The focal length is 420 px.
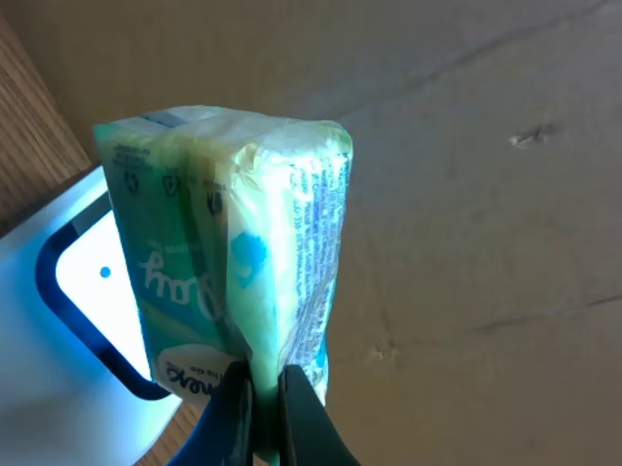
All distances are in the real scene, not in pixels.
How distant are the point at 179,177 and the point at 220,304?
2.7 centimetres

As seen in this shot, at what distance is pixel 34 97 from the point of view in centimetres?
20.9

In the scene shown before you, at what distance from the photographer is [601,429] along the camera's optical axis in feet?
0.825

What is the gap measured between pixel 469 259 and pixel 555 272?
0.041m

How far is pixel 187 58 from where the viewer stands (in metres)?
0.216

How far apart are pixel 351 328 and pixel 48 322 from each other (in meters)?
0.175

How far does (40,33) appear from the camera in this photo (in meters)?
0.221

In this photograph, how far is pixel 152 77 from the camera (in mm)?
222

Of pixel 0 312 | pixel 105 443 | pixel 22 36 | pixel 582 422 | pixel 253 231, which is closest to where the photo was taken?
pixel 253 231

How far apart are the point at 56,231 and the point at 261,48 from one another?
0.450 feet

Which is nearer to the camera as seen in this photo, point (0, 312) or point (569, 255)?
point (0, 312)

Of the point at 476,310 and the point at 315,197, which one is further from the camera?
the point at 476,310

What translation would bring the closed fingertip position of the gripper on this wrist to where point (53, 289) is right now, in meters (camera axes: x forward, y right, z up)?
(0.023, -0.067, 0.018)

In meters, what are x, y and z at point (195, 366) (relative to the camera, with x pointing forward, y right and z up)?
(0.100, -0.028, -0.032)

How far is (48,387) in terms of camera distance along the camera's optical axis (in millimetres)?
117

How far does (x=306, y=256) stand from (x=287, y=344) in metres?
0.019

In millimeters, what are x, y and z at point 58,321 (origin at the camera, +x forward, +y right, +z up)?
(118, -75, -26)

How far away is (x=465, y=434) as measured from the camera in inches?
10.60

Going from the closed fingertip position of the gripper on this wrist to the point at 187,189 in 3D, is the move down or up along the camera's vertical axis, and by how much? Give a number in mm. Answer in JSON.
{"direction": "up", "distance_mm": 43}

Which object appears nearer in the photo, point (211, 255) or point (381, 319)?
point (211, 255)

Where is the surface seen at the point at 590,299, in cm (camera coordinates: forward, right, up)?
(22.5, 14.0, -3.4)

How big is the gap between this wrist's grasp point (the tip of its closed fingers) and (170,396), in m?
0.069

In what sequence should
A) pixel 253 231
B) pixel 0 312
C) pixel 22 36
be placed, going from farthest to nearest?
pixel 22 36 > pixel 0 312 > pixel 253 231

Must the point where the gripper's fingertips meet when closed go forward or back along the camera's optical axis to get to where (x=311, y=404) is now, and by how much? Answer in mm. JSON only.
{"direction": "back", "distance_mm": 22}

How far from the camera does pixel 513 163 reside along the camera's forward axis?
0.207 meters

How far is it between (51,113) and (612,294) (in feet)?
1.004

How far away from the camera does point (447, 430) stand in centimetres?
27.0
